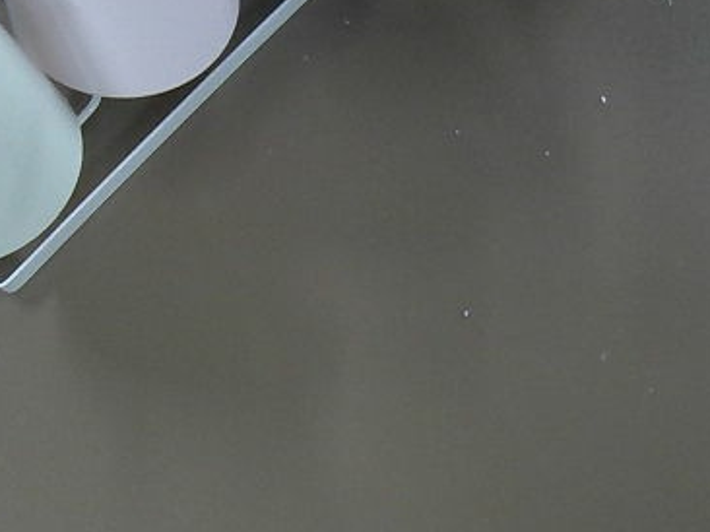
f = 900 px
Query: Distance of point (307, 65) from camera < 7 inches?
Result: no
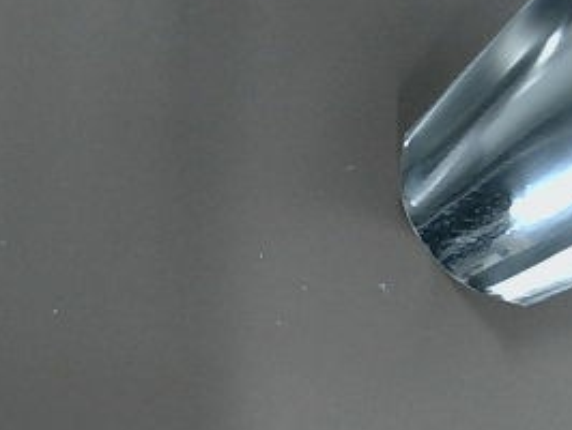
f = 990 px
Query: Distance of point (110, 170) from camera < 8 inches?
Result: no
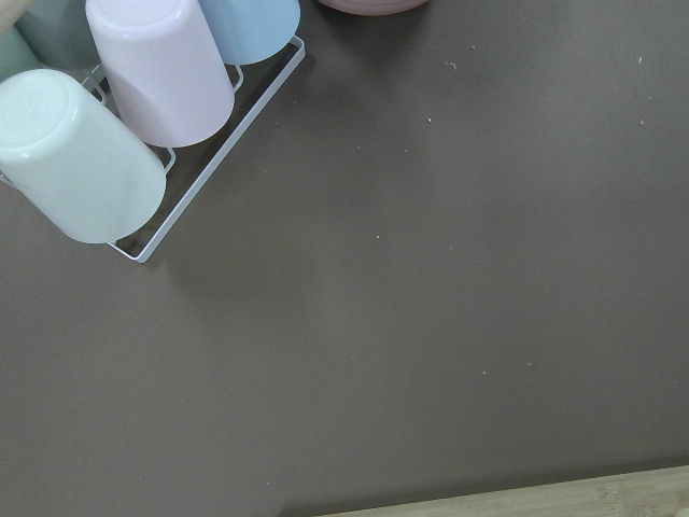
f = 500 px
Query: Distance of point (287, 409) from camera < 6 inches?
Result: no
